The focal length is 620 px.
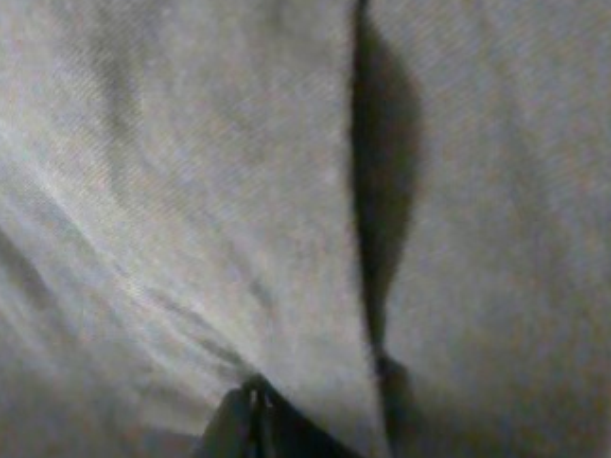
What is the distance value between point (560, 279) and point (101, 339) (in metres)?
0.080

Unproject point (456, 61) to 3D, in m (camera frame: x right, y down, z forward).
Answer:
(0.018, -0.020, 0.073)

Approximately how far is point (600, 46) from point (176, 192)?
2.33 inches

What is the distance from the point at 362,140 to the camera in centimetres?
8.2

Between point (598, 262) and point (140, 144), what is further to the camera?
point (140, 144)

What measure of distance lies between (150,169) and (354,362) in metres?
0.042

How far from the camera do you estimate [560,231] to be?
0.241 feet

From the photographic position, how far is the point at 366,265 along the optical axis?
8.5cm

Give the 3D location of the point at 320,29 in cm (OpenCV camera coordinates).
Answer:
(0.2, -2.6, 7.9)

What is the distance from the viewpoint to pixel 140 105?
0.302 feet

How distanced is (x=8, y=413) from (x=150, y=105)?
76mm

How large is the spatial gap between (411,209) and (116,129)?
4.8 cm

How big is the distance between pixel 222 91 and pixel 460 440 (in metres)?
0.057

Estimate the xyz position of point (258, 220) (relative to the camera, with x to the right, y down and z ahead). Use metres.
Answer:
(-0.007, -0.001, 0.089)

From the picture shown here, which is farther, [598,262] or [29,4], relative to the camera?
[29,4]

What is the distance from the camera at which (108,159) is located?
9.6 cm

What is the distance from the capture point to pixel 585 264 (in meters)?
0.073

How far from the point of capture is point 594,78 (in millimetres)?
68

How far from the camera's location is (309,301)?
0.088 m

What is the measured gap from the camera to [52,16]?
96mm
